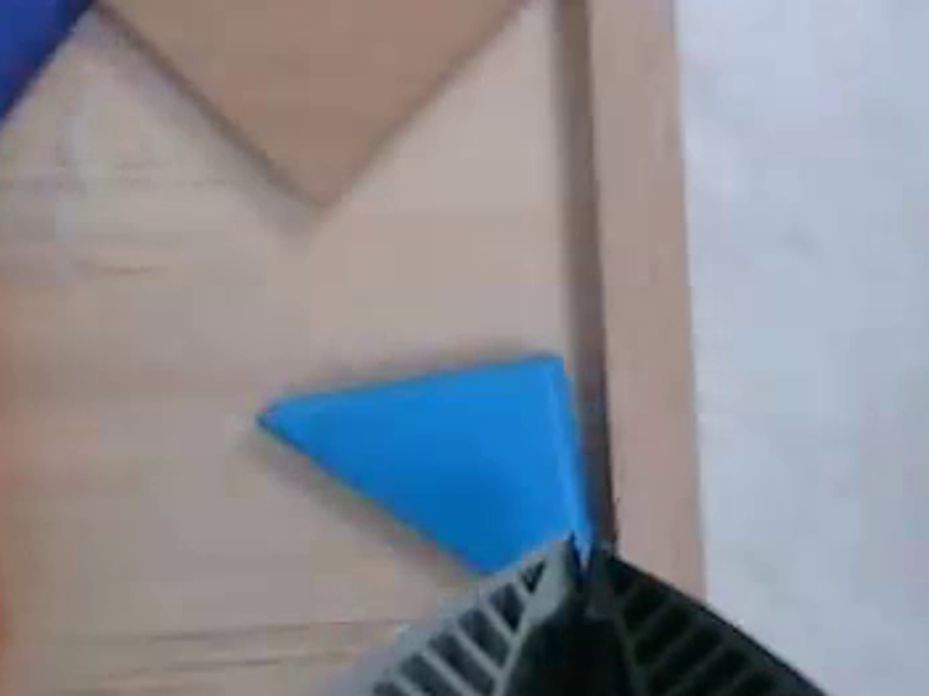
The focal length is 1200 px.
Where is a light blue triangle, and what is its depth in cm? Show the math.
Location: (453, 459)
Edges: (410, 377), (442, 549)
Span in the image = √((442 - 410)² + (549 - 377)²) = 175 px
Actual span ≈ 2.0 cm
Distance from the camera = focal length × actual span / span in the image = 1200 × 2.0 / 175 = 13.7 cm
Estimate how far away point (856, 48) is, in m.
0.131
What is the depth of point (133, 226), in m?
0.131
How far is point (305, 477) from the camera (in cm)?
13.8
